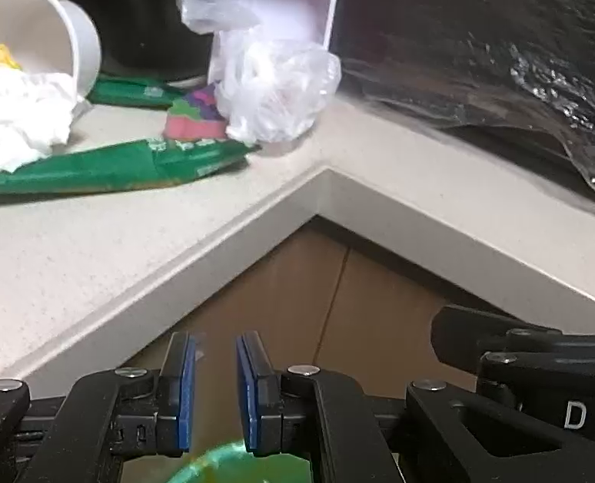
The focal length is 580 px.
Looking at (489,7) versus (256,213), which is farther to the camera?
(489,7)

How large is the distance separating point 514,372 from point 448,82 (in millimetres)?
496

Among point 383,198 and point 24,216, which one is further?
point 383,198

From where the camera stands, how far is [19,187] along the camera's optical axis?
0.375m

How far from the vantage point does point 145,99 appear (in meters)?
0.530

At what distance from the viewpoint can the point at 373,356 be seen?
607 mm

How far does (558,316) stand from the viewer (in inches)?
18.16

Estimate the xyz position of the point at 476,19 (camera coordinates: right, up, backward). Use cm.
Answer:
(19.2, 22.6, -53.6)

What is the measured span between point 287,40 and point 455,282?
0.946 ft

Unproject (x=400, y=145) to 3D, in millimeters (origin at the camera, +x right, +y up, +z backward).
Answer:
(108, 99, -579)

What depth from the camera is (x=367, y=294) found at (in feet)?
1.892

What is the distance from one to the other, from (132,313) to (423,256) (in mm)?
274

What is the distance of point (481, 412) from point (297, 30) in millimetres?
551

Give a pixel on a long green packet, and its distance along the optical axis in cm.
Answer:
(104,174), 41.1 cm

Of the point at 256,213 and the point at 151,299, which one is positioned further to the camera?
the point at 256,213

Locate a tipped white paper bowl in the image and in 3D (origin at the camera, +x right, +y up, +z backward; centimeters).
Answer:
(22, 36), at (-25.0, 19.0, -45.1)

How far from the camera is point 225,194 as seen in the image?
45.5 cm

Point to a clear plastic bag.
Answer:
(273, 90)

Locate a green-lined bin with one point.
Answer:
(234, 474)

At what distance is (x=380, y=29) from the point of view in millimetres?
592

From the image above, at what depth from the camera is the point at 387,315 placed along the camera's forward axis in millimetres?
576
